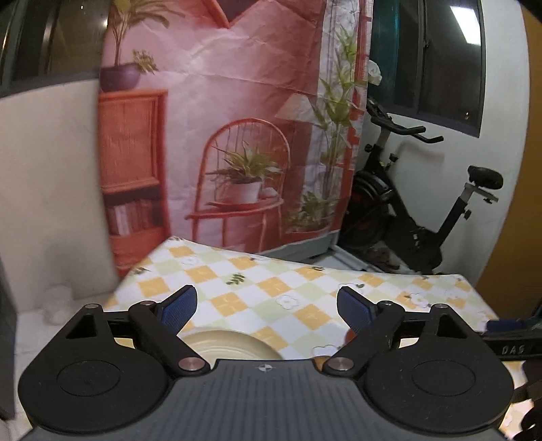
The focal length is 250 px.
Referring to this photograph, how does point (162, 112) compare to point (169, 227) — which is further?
point (169, 227)

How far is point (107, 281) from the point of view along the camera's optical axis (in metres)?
1.039

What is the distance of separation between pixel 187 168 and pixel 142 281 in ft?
1.459

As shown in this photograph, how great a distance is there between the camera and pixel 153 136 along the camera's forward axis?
67.2cm

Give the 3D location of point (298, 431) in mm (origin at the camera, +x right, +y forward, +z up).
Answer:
(7, 38, -40)

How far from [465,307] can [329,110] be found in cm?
98.8

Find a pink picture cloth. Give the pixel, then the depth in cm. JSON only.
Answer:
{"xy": [236, 118], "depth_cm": 82.4}

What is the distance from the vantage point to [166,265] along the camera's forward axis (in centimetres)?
54.0

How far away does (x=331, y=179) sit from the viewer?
1.273 meters

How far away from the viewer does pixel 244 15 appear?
2.110ft

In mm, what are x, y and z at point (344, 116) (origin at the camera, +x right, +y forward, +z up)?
(392, 1143, 565)

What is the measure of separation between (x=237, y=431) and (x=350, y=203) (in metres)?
1.581

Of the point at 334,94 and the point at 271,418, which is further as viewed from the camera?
the point at 334,94

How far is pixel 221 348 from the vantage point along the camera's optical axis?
350 mm

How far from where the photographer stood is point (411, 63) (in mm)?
1326

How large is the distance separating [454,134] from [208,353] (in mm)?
1617

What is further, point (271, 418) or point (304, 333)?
point (304, 333)

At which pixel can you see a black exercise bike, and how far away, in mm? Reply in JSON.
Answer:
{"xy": [426, 250], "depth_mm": 1166}

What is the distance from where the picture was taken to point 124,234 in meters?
0.733
